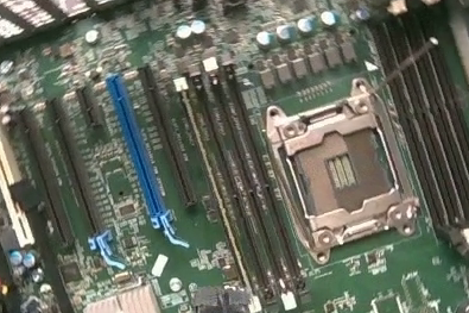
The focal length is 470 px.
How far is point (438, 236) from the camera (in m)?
0.29
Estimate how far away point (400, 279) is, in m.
0.29
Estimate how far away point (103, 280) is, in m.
0.30
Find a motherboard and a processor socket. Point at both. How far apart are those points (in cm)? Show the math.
Motherboard: pixel (260, 129), depth ≈ 29.4 cm
Processor socket: pixel (340, 166), depth ≈ 29.2 cm
Difference in the image plane ≈ 5.5 cm
Depth difference = 29.4 − 29.2 = 0.2 cm
Straight-line distance = √(difference in the image plane² + depth difference²) = √(5.5² + 0.2²) = 5.5 cm
